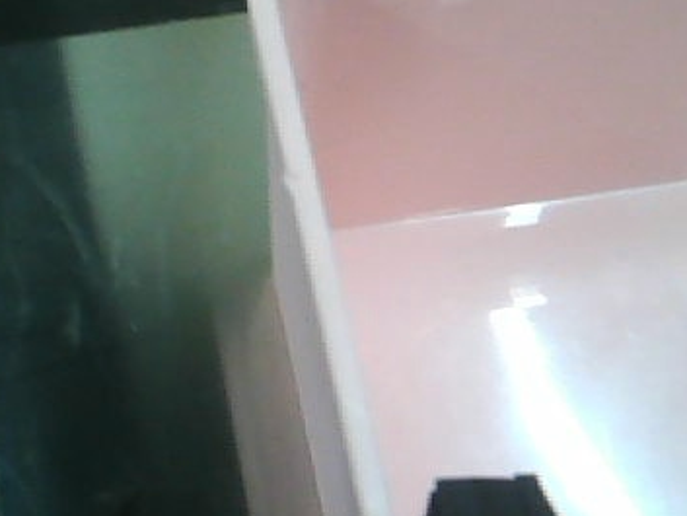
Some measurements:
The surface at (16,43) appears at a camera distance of 262 millimetres.
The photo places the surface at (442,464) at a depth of 220 millimetres.
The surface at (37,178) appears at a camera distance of 246 millimetres.
